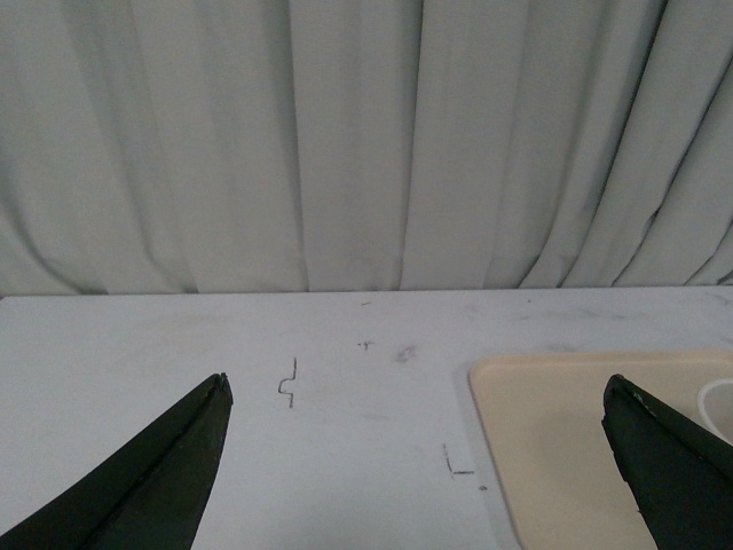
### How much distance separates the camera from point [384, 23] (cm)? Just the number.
41.2

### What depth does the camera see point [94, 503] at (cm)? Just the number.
6.4

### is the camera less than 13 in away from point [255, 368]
no

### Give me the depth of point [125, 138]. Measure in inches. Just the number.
18.5

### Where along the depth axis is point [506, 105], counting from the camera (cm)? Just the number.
46.3

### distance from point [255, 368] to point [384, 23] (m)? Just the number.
0.357

